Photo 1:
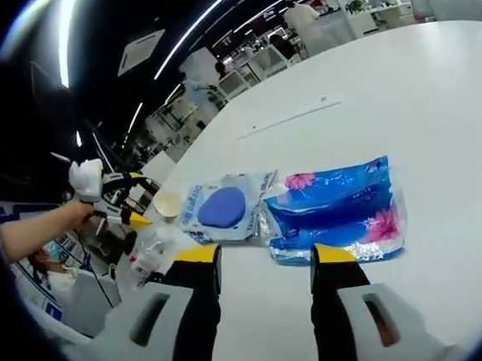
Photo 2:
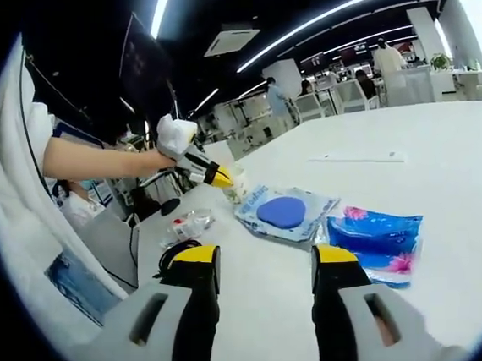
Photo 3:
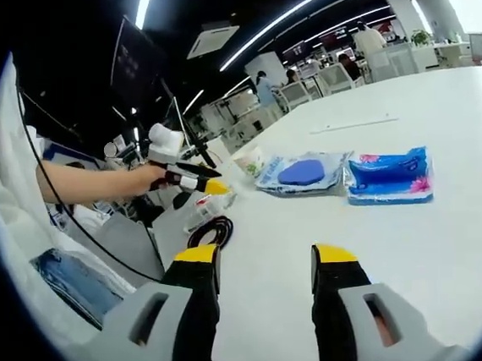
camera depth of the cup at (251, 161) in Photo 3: 42 cm
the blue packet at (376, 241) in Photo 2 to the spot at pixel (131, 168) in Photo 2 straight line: 45 cm
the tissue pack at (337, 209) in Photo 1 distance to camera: 14 cm
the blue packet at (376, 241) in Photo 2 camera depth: 15 cm
